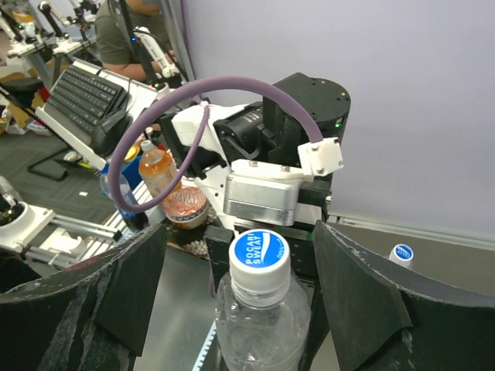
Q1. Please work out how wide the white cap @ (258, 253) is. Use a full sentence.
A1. Edge to edge, the white cap @ (258, 253) spans 1.1 inches.

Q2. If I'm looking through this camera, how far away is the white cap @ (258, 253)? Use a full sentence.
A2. The estimated depth of the white cap @ (258, 253) from the camera is 5.7 inches.

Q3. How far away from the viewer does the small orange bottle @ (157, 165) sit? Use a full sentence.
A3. The z-distance from the camera to the small orange bottle @ (157, 165) is 33.9 inches.

